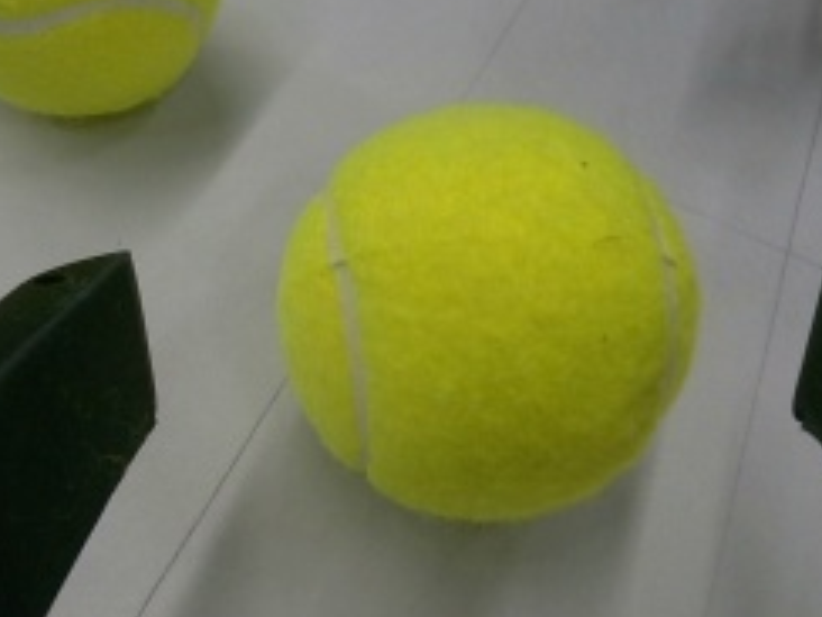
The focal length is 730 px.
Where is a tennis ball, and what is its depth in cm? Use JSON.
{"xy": [490, 295], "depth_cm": 9.0}
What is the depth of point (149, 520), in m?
0.130
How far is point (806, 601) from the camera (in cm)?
14.1
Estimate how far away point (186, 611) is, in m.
0.124
